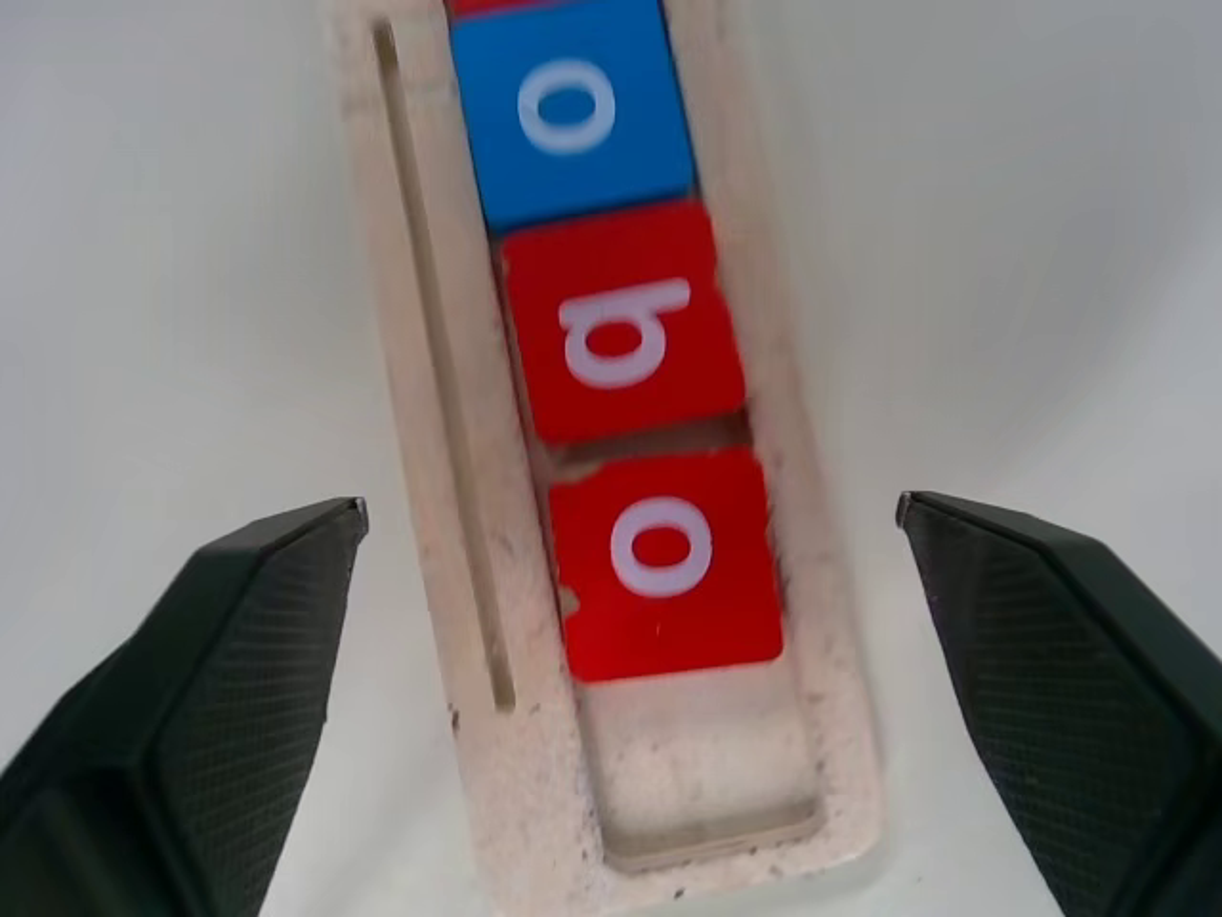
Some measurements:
Depth reading at the red block located at <663, 554>? No need to be exact. Say it as you would aloud. eleven centimetres
Determine whether the red block located at <663, 554> is narrower than 1.5 centimetres. Write 1 for yes and 0 for no. 0
